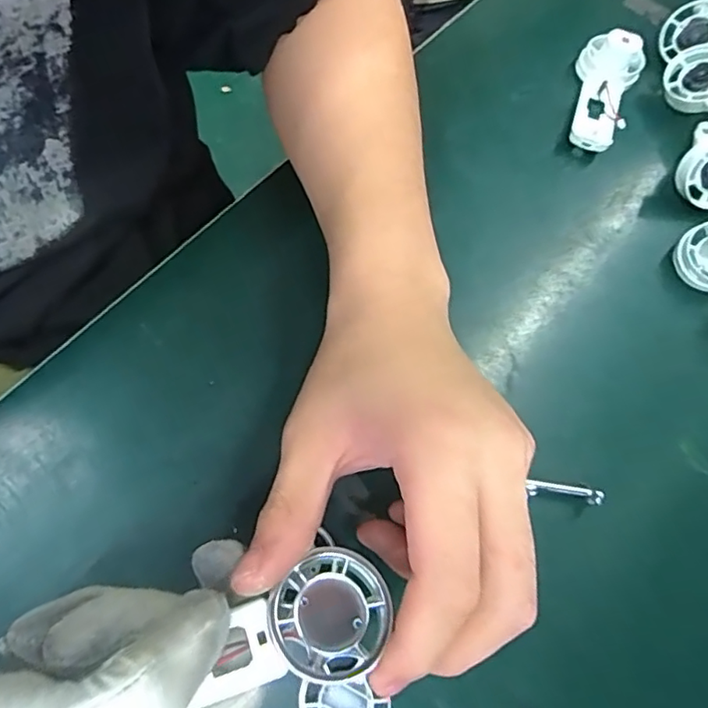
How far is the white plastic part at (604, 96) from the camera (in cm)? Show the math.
Edge pixels: (622, 29), (580, 150)
Real size ~ 8.4 cm
Size in pixels = sqrt((622 - 580)**2 + (150 - 29)**2) = 128 px
Focal length ~ 570 px
Depth = focal length * real size / size in pixels = 570 * 8.4 / 128 = 37.4 cm
